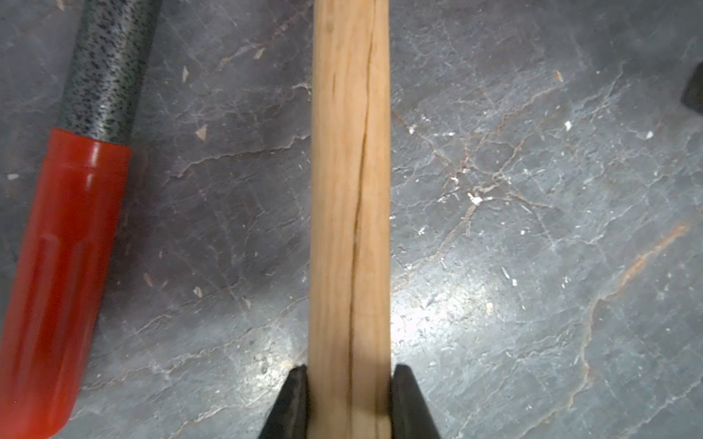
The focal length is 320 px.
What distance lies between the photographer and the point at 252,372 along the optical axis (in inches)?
6.16

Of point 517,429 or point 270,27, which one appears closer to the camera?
point 270,27

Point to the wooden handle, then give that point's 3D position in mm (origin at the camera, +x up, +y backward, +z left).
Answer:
(350,178), at (11, -90, 0)

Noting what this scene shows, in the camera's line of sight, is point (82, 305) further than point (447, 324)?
No

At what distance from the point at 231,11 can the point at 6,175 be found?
0.114m

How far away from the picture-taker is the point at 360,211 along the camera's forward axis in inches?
3.52

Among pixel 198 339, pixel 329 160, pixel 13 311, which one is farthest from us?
pixel 198 339

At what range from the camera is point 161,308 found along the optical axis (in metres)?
0.147

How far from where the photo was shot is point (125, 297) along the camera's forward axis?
0.144 metres

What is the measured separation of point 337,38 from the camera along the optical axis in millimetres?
95

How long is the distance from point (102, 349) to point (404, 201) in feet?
0.498

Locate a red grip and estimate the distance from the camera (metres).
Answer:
[82, 253], 0.119 metres

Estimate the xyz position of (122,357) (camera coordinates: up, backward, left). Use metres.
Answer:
(-0.058, -0.146, 0.103)

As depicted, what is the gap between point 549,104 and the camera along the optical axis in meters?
0.171

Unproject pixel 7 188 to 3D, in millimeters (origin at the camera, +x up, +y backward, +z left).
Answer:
(12, -133, 143)

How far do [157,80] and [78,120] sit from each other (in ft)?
0.122

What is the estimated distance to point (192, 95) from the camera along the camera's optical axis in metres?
0.141

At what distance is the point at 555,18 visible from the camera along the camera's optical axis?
0.550ft

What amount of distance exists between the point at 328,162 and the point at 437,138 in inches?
3.51
